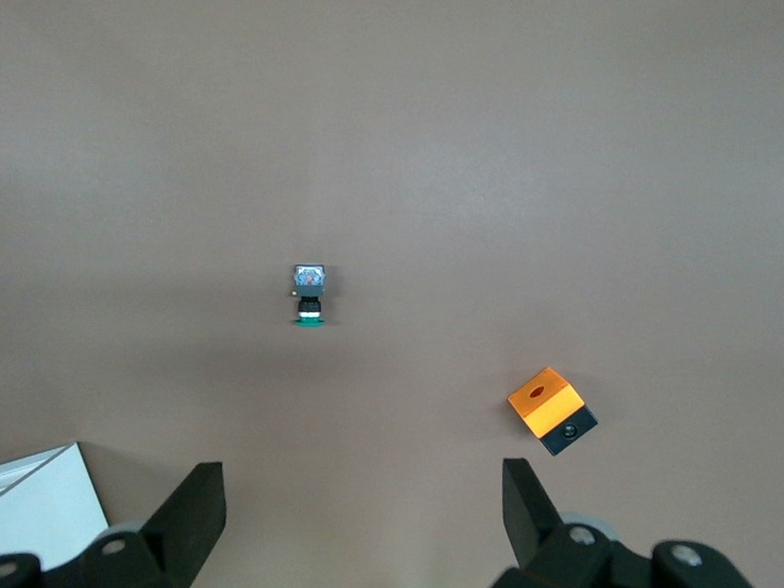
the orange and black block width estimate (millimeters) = 71
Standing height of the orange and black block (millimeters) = 74
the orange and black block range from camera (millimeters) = 575
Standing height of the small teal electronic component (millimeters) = 30
